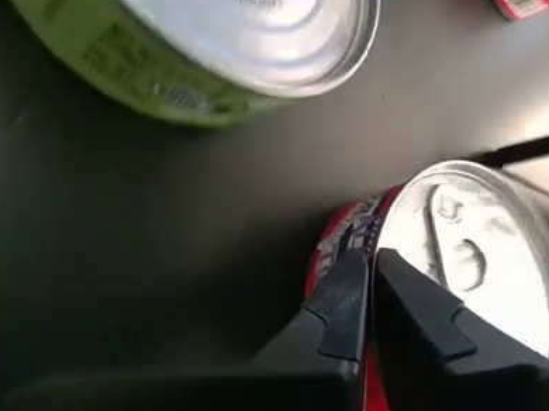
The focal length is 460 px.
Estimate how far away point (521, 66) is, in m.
0.301
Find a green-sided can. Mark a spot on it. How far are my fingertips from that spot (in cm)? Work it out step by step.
Where the fingertips would meet: pixel (373, 268), depth ≈ 10.9 cm
Green-sided can: pixel (225, 7), depth ≈ 8.8 cm
Ahead = object depth − fingertip depth = 8.8 − 10.9 = -2.1 cm
Right of the fingertips ≈ -3.1 cm
Down from the fingertips ≈ -5.4 cm
Straight-line distance = √(ahead² + right² + down²) = √((-2.1)² + (-3.1)² + (-5.4)²) = 6.6 cm
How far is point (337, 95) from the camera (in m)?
0.157
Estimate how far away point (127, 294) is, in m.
0.095
